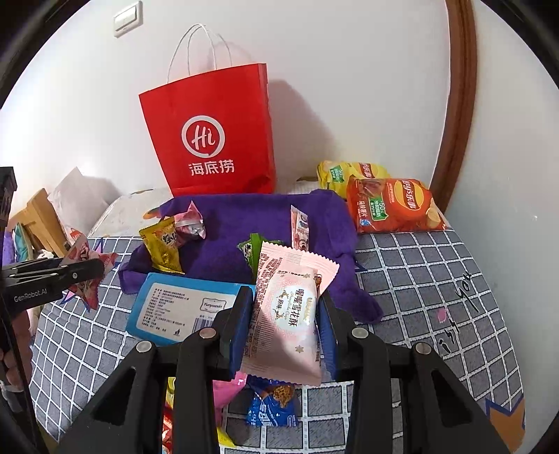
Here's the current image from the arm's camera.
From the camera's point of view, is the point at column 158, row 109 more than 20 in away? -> No.
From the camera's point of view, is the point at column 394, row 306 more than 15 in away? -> No.
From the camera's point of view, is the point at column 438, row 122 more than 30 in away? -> No.
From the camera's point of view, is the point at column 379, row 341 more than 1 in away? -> Yes.
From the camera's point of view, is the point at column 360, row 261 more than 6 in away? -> Yes.
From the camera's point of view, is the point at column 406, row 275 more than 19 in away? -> No.
